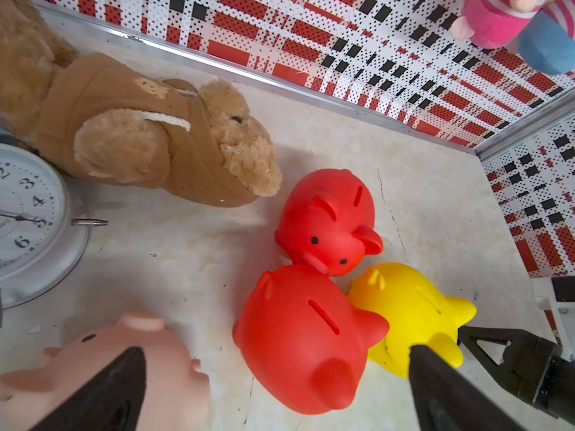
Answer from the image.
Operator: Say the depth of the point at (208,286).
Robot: I'd estimate 0.29 m.
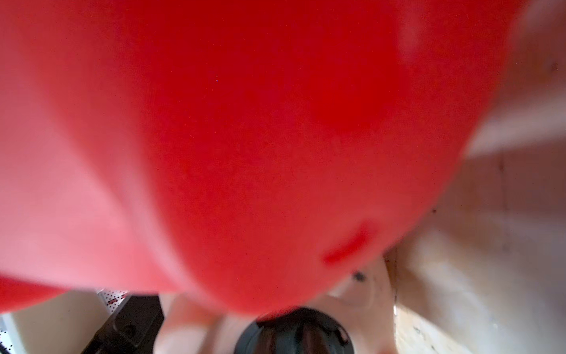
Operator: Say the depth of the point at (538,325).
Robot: I'd estimate 0.07 m.
